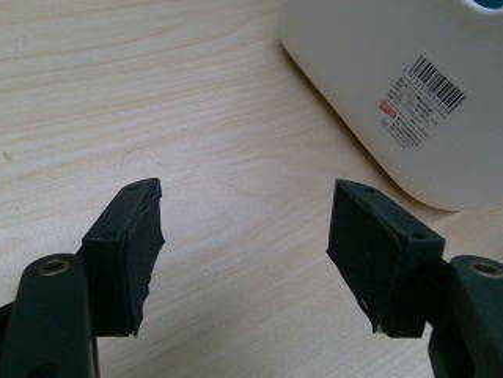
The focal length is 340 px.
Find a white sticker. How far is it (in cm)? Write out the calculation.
Pixel: (423, 98)
Endpoints: (390, 132), (443, 74)
Size in pixels = √((443 - 390)² + (132 - 74)²) = 79 px
Actual size ≈ 3.3 cm
Depth = focal length × actual size / size in pixels = 340 × 3.3 / 79 = 14.2 cm
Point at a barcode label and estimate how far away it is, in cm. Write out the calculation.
Pixel: (423, 71)
Endpoints: (414, 63), (458, 106)
Size in pixels = √((458 - 414)² + (106 - 63)²) = 62 px
Actual size ≈ 2.4 cm
Depth = focal length × actual size / size in pixels = 340 × 2.4 / 62 = 13.2 cm
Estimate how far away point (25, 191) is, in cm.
15.1
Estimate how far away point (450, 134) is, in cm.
13.6
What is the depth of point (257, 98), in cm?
20.2
